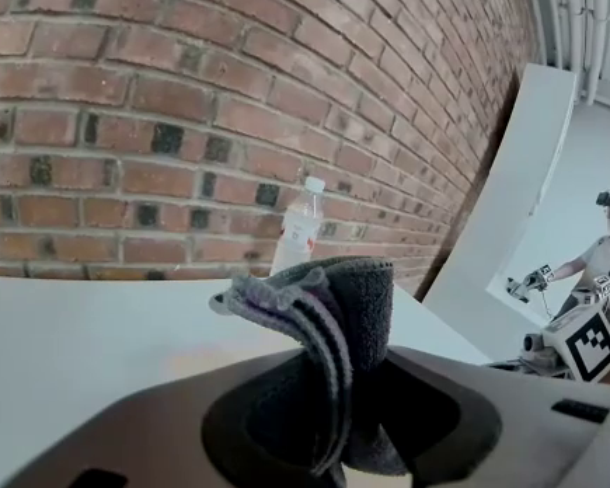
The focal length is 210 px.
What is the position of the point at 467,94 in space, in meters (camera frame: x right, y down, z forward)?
(0.543, -0.538, 0.510)

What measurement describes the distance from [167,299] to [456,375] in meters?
0.39

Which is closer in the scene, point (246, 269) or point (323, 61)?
point (323, 61)

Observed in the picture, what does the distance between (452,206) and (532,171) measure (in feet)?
1.35

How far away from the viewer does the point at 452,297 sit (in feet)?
2.86

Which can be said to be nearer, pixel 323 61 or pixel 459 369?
pixel 459 369

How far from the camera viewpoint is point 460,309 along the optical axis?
2.720 feet

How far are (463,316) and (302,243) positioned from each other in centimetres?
95.3

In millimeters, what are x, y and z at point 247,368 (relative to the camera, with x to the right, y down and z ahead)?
(-24, 48, 77)

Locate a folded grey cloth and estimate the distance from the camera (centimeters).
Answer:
[323,335], 7.6 centimeters

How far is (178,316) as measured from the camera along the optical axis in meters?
0.30

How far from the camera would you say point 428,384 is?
5.5 cm

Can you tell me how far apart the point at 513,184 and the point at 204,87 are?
113.3 centimetres

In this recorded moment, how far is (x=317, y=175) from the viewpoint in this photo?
428mm

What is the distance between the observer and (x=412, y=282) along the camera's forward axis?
0.97m

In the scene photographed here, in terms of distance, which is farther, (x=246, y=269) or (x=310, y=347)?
(x=246, y=269)

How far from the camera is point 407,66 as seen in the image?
0.38m

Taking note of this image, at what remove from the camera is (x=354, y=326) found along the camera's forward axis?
0.08 meters
